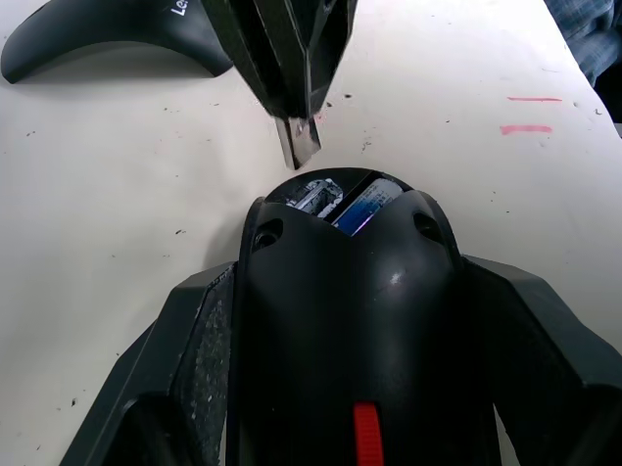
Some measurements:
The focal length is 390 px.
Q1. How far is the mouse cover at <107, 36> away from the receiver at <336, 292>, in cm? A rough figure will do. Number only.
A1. 17

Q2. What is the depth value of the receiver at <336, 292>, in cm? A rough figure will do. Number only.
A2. 9

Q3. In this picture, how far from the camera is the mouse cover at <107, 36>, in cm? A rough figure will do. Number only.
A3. 17

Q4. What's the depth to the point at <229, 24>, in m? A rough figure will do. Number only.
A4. 0.07

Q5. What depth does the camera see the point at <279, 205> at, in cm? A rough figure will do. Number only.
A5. 10

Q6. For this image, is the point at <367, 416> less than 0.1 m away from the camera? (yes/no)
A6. Yes

